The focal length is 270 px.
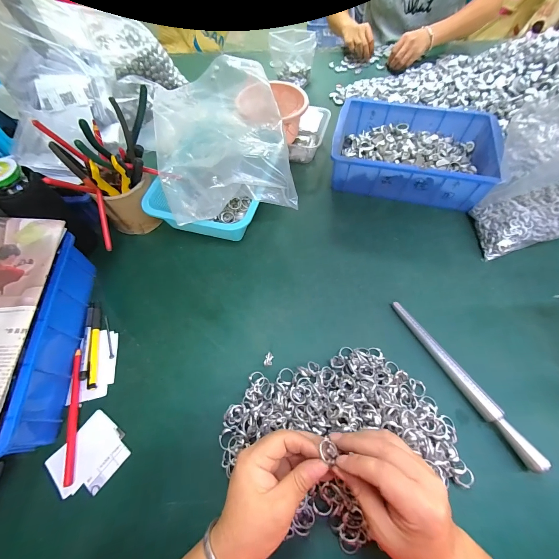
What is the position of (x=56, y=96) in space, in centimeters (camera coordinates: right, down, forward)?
(-37.2, -30.5, 44.6)

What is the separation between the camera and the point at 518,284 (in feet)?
1.406

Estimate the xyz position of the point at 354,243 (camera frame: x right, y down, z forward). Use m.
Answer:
(0.135, -0.065, 0.478)

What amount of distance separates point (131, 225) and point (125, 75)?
415mm

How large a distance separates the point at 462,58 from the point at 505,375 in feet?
2.661

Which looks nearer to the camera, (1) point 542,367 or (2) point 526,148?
(1) point 542,367

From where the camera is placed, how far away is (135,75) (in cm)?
62.9

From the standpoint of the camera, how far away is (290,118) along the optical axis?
1.797 feet

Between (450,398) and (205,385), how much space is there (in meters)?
0.328

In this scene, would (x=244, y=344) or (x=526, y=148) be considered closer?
(x=244, y=344)

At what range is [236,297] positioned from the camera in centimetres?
43.3

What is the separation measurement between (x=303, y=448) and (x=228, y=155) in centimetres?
38.5

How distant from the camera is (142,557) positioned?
288 millimetres

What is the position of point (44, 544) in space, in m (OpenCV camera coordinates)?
(-0.259, 0.292, 0.294)

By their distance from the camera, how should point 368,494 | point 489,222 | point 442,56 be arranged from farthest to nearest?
point 442,56
point 489,222
point 368,494

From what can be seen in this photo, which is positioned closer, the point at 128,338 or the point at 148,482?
the point at 148,482

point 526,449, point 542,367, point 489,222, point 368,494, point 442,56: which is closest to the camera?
point 368,494

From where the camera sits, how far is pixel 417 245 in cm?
48.4

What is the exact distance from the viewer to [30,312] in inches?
12.23

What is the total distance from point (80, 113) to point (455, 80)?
0.786 m

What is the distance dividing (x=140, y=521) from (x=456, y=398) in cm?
40.9

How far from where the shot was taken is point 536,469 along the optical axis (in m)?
0.300

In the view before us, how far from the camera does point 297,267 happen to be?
0.460 metres
